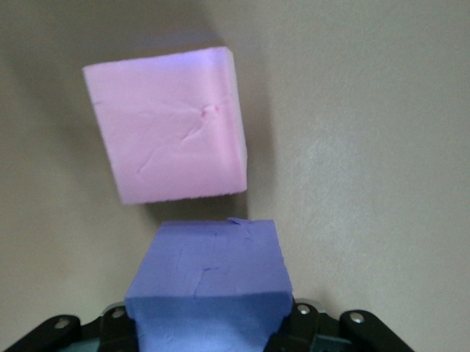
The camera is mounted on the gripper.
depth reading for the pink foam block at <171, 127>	4.9 inches
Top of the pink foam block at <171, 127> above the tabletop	2.4 inches
